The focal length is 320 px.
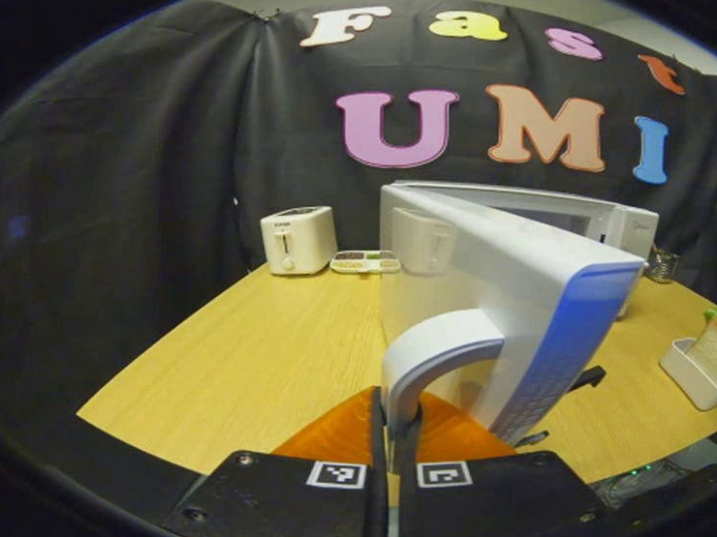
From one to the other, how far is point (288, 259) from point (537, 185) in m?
0.660

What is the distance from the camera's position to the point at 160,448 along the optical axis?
7.88 inches

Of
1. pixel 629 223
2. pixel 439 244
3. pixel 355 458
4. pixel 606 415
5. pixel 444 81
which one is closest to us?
pixel 355 458

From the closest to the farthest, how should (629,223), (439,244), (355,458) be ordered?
(355,458)
(439,244)
(629,223)

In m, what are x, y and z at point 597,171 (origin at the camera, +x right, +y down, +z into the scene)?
(0.640, -0.317, 0.618)

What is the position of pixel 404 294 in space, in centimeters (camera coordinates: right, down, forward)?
(3.8, 2.5, 25.3)

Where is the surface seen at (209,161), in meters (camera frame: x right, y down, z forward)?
(-0.407, -0.329, 0.719)

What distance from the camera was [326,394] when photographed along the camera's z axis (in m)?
0.290

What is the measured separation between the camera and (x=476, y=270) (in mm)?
114

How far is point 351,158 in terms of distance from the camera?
75.8 centimetres

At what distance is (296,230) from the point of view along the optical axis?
61.2 centimetres

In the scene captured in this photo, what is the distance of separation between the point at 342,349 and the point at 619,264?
0.344m

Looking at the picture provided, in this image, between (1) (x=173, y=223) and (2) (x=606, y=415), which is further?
(1) (x=173, y=223)

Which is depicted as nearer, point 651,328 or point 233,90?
point 651,328

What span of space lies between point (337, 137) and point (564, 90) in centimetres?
63.9

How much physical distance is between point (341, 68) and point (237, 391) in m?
0.827

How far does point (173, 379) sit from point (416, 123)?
774mm

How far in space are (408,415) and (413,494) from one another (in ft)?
0.164

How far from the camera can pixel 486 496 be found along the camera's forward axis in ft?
0.172

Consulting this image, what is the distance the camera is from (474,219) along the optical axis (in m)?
0.123

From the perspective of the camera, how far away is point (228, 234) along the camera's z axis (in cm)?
84.4

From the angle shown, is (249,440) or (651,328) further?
(651,328)

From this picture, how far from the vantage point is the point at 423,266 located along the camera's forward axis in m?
0.193
